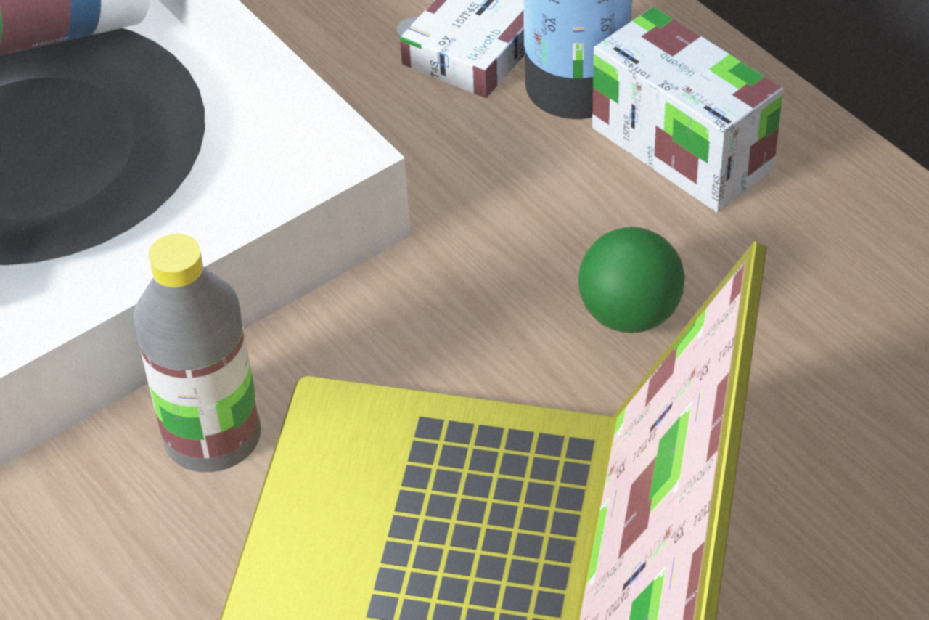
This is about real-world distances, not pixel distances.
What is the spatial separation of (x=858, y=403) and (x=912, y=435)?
4.0 centimetres

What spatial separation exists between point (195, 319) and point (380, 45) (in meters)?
0.414

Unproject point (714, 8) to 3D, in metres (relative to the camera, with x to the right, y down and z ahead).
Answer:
(0.218, -0.263, 1.777)

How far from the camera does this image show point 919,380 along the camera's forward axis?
4.260 ft

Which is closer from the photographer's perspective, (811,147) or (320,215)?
(320,215)

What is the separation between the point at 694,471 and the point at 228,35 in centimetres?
57.3

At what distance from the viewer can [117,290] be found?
53.84 inches

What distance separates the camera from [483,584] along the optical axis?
119.3 centimetres

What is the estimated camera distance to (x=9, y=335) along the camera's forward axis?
1.345 m

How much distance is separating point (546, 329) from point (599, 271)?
0.219ft

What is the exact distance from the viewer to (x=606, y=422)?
1269 mm

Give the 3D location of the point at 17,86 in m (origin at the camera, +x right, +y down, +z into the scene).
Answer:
(-0.329, -0.164, 1.498)

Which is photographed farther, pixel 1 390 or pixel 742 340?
pixel 1 390

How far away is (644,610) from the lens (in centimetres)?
105.9

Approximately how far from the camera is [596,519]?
1218 mm

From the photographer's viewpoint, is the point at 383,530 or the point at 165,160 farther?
the point at 165,160

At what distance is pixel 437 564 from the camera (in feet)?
3.948

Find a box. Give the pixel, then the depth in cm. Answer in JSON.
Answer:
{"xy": [686, 108], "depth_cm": 135.9}
